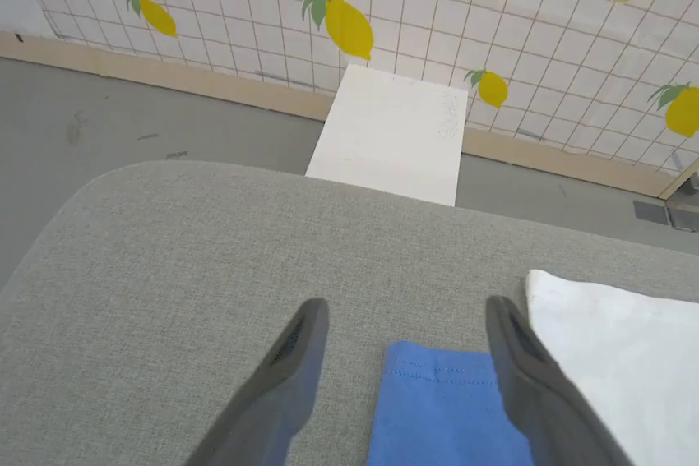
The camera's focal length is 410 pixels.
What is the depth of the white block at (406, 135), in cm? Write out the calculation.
True size ~ 22.3 cm
Edges: (326, 118), (461, 147)
Size in pixels = sqrt((461 - 326)**2 + (147 - 118)**2) = 138 px
Distance = focal length * true size / size in pixels = 410 * 22.3 / 138 = 66.3 cm
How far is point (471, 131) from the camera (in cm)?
79.8
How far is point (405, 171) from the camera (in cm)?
61.9
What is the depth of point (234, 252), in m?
0.28
